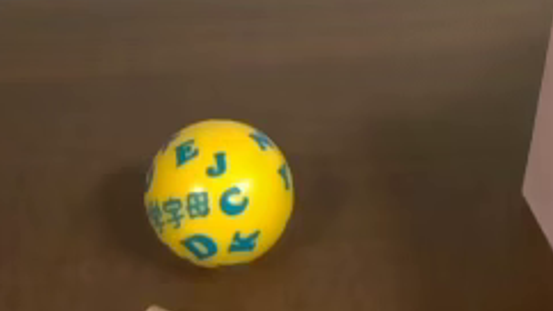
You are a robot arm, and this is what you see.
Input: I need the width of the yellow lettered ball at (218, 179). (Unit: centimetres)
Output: 6.4 cm
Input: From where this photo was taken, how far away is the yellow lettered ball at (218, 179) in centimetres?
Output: 32.1 cm
